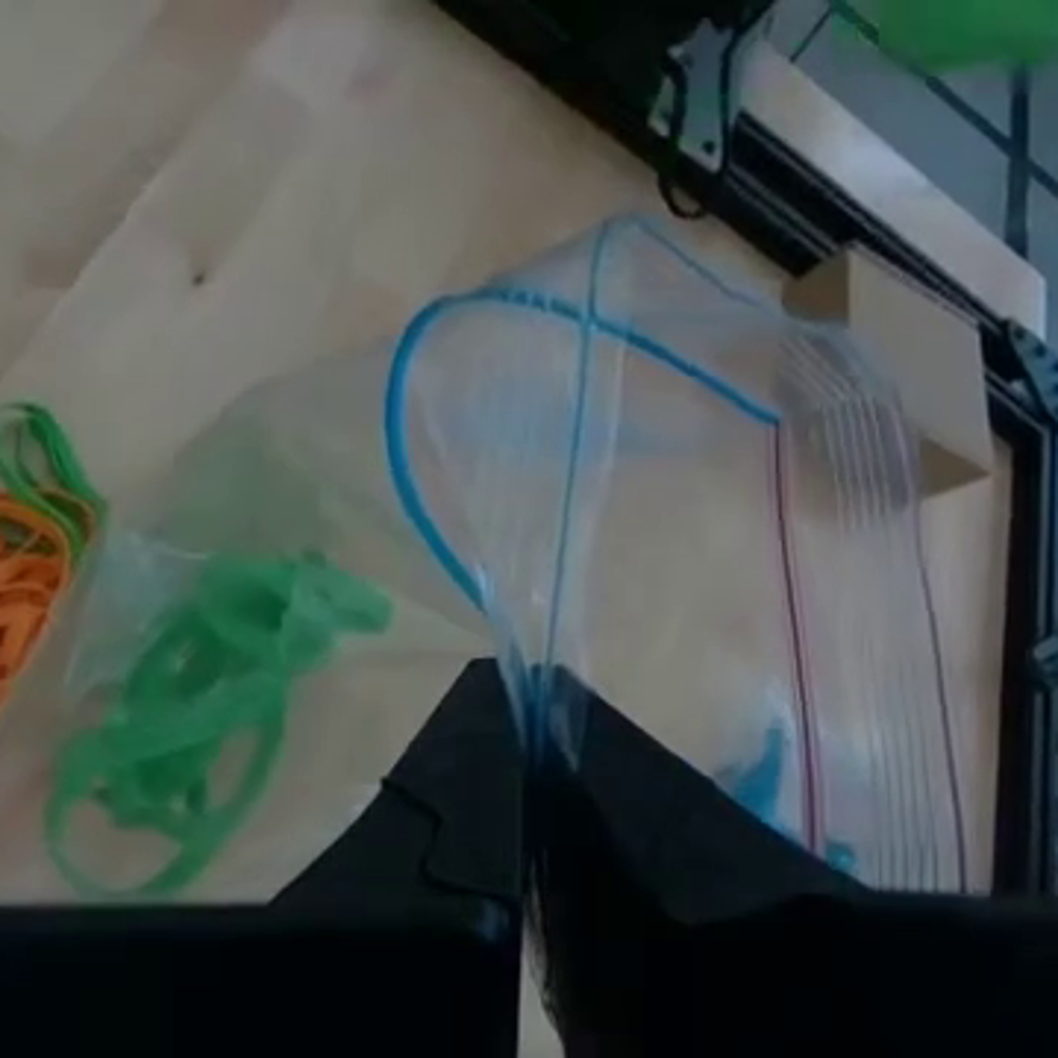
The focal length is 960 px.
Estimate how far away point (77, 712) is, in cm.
30.2
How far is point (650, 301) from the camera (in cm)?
51.5
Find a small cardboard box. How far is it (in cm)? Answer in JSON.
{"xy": [915, 336], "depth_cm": 52.5}
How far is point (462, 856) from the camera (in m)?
0.062
